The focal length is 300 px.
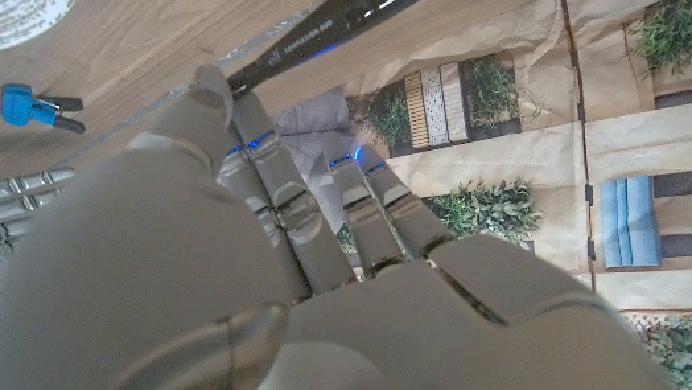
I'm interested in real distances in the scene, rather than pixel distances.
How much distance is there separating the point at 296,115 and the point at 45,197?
414 mm

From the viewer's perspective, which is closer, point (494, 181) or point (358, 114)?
point (494, 181)

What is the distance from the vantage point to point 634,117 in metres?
0.420

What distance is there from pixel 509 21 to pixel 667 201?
319 mm

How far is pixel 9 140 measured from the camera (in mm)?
380

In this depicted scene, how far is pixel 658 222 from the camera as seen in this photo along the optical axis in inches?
16.79

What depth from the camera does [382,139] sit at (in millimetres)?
547

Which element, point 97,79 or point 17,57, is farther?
point 97,79

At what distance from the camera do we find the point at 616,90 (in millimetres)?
424

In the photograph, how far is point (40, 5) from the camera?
0.185 metres

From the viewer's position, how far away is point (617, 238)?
0.440m

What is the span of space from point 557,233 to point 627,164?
0.392ft

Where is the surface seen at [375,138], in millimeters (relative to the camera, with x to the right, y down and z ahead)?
(53, -95, 550)

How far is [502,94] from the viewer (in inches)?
18.75

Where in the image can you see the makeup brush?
(354,13)

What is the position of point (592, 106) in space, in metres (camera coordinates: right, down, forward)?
(0.342, -0.112, 0.433)

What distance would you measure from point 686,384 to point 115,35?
0.802 m
